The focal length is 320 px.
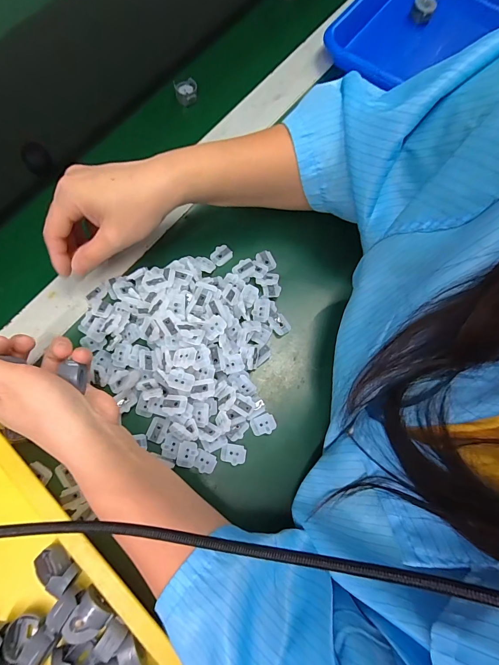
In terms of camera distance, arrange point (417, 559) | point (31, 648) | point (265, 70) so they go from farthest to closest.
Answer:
point (265, 70) > point (31, 648) > point (417, 559)

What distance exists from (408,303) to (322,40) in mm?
395

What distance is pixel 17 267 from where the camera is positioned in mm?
323

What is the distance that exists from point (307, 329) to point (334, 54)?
33.0 cm

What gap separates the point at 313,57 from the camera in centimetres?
43.8

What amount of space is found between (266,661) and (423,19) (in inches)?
26.27

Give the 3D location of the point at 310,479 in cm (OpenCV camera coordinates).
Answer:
(4.5, 11.6, 23.9)

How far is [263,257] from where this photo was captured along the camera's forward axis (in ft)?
1.115

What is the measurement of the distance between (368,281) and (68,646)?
0.346m

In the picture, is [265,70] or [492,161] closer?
[492,161]

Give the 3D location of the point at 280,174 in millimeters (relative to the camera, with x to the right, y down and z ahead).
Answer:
(23, -128, 291)

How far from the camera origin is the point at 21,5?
539 mm

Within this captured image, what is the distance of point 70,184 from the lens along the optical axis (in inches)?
9.50

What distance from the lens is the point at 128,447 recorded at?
20.8 centimetres

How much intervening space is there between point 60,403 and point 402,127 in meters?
0.294

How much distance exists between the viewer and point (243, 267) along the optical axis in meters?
0.324

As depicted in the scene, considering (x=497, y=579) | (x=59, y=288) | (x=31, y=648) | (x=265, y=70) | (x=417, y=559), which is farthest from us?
(x=265, y=70)

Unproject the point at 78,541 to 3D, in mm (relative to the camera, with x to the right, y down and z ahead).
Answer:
(-126, 156, 207)

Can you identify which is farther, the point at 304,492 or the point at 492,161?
the point at 304,492

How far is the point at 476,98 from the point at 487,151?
50 millimetres

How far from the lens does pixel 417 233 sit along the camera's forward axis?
233 mm

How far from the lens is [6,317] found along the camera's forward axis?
12.65 inches

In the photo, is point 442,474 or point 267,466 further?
point 267,466
